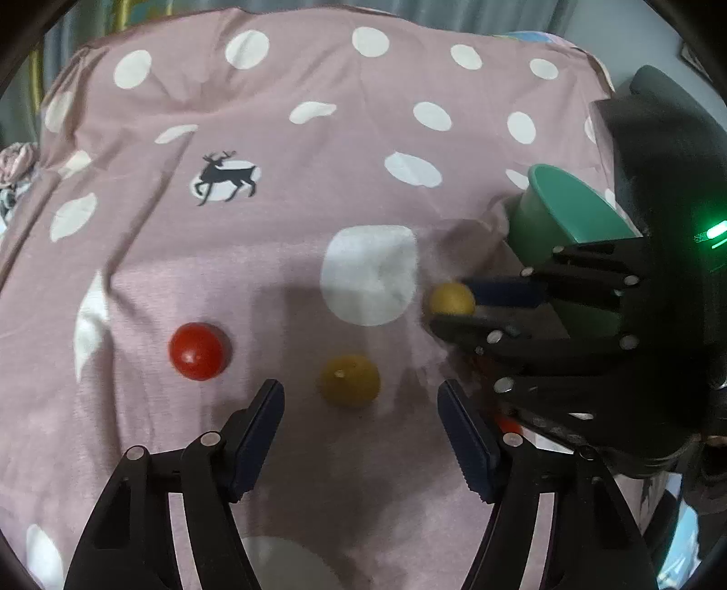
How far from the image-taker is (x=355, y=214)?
0.217 meters

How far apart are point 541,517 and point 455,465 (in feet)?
0.250

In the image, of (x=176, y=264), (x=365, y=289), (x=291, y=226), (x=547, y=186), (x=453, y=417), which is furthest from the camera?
(x=547, y=186)

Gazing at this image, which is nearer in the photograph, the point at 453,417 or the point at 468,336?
the point at 453,417

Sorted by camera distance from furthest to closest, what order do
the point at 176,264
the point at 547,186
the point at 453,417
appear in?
the point at 547,186 > the point at 176,264 > the point at 453,417

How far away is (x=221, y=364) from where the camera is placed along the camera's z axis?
0.426ft

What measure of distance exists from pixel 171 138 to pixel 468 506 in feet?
1.575

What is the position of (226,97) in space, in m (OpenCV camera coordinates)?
(-0.201, -0.318, 0.293)

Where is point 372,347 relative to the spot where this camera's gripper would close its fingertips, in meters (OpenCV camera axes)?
(0.007, -0.013, 0.030)

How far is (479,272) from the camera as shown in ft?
0.609

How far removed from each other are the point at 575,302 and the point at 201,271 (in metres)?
0.203

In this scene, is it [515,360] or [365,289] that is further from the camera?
[365,289]

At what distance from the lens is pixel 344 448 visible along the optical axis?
0.414ft

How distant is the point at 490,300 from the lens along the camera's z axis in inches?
6.05

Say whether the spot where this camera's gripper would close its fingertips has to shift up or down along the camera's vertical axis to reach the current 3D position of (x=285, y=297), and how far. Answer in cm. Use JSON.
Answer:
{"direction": "up", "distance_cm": 4.2}

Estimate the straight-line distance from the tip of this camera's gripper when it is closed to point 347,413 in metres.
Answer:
0.020

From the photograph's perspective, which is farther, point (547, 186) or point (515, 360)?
point (547, 186)

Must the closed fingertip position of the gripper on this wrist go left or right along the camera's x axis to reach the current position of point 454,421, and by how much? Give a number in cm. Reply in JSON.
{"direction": "right", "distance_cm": 3.4}

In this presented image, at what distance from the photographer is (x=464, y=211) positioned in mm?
255

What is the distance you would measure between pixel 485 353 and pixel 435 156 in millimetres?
295

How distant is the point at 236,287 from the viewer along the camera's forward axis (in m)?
0.144

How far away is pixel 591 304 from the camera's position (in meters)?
0.108

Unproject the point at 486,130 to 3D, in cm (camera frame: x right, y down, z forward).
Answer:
(22.9, -32.8, 39.7)

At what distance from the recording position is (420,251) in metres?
0.183

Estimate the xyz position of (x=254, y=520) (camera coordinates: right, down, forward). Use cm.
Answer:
(-5.0, 9.8, 9.6)

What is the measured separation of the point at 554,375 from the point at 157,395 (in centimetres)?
18.5

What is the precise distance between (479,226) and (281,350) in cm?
16.7
